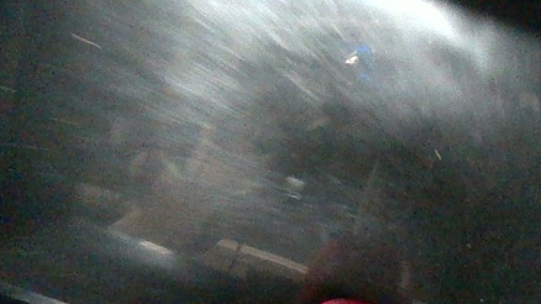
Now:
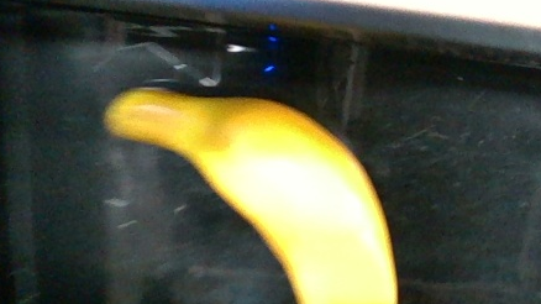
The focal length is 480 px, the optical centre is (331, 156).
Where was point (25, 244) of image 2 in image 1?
[5, 35]
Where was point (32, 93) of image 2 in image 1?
out of view
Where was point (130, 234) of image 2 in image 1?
[86, 48]
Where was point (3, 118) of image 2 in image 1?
out of view
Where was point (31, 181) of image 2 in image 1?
out of view
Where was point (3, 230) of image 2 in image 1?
out of view
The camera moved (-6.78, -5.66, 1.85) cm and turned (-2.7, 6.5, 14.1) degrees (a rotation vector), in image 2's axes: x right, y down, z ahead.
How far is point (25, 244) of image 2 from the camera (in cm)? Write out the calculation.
In image 1: (5, 35)
Lens distortion: small
Corrected for the turn = (5, 35) rotated by (2.7, -6.5, -14.1) degrees = (-111, 98)
Shift in y = 98 - 244 = -146 px
Pixels from centre = 98 - 156 = -58 px
Depth = (focal length * move down - pixels from centre * move ahead) / shift = (480 * (-5.66) - (-58) * 1.85) / (-146) = (-2716.8 - (-107.3)) / (-146) = -2609.5 / (-146) = 17.9 cm
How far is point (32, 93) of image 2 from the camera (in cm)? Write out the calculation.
In image 1: out of view, so can't triangulate
Depth by eye: about 16.0 cm
